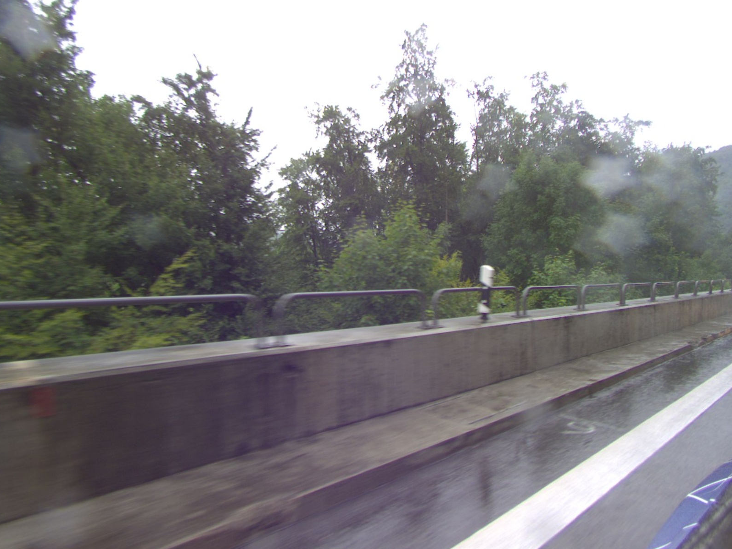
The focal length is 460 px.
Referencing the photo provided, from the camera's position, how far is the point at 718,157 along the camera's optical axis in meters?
59.8

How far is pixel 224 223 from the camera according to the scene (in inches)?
674

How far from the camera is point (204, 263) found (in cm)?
1527

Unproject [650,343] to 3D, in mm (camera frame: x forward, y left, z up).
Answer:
(8915, -5308, -1242)

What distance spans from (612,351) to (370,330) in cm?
890

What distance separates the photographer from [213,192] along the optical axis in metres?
16.8

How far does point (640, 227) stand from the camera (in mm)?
26486

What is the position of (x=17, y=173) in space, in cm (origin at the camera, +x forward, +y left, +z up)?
(1284, 1035, 289)

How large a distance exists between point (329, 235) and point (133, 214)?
2003 cm

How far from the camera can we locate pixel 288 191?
28864 mm

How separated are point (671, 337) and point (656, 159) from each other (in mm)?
66153

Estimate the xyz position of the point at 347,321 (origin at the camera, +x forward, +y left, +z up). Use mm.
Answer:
(17443, 753, -1737)

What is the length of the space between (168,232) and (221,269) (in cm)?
464

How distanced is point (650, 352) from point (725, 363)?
3.37 feet

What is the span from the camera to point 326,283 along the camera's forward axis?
14723mm

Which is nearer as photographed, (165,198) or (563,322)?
(563,322)

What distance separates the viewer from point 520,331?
600cm

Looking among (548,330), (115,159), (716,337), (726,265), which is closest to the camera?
(548,330)

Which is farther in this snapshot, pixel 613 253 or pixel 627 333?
pixel 613 253

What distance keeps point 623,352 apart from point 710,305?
7747mm

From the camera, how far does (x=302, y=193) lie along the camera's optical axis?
91.3ft

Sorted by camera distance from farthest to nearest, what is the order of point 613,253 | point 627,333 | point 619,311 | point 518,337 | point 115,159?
point 613,253, point 115,159, point 627,333, point 619,311, point 518,337

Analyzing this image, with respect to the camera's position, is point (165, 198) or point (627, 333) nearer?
point (627, 333)
